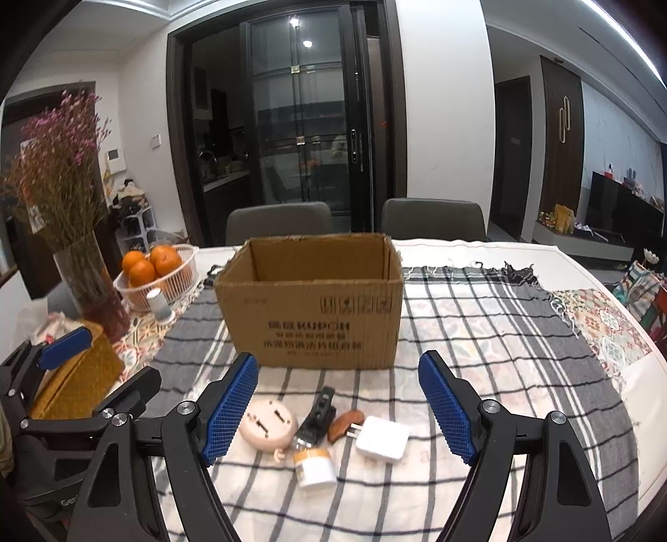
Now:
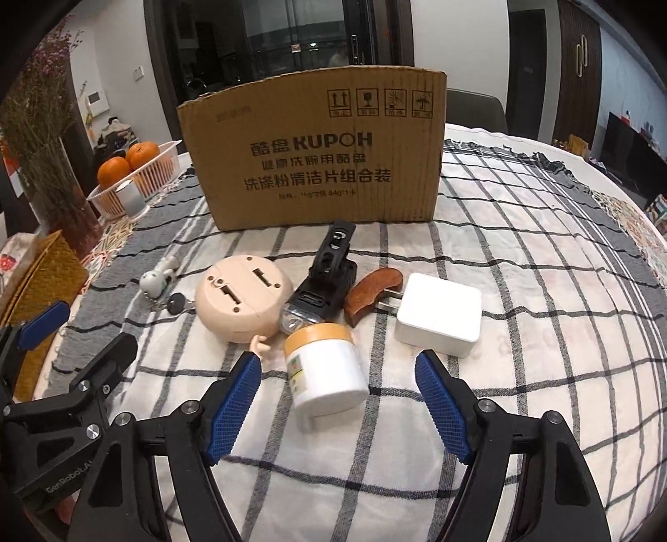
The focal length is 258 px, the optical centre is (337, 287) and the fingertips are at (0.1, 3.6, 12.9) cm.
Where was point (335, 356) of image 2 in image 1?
[320, 465]
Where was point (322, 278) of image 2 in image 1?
[314, 422]
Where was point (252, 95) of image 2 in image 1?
[269, 293]
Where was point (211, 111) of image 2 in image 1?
[240, 295]
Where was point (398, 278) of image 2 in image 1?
[360, 417]
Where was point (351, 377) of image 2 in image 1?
[328, 475]
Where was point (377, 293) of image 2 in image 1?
[347, 426]
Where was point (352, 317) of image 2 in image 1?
[331, 440]
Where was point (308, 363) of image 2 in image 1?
[306, 468]
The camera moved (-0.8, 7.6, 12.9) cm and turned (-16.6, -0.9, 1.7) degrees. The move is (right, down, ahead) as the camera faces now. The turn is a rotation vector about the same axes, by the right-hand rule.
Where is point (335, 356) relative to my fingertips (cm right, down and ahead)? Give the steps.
Match in image 1: (320, 465)
Lens distortion: too large to triangulate
Depth ≈ 12.2 cm
Right of the camera = (x − centre x) × depth / focal length = (335 − 337) × 12.2 / 258 = -0.1 cm
Down from the camera = (y − centre y) × depth / focal length = (356 − 287) × 12.2 / 258 = 3.3 cm
From the fingertips = (right, down, depth) − fingertips = (-0.1, 3.3, 12.2) − (0.1, 3.6, 12.9) = (-0.2, -0.3, -0.7) cm
Between the fingers? yes
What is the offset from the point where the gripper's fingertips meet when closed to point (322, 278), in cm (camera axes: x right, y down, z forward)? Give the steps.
Match in image 1: (314, 422)
Lens distortion: too large to triangulate
Depth ≈ 15.5 cm
Right of the camera = (x − centre x) × depth / focal length = (322 − 337) × 15.5 / 258 = -0.9 cm
Down from the camera = (y − centre y) × depth / focal length = (278 − 287) × 15.5 / 258 = -0.5 cm
From the fingertips = (right, down, depth) − fingertips = (-0.9, -0.5, 15.5) − (0.1, 3.6, 12.9) = (-1.0, -4.1, 2.6) cm
Between the fingers? no
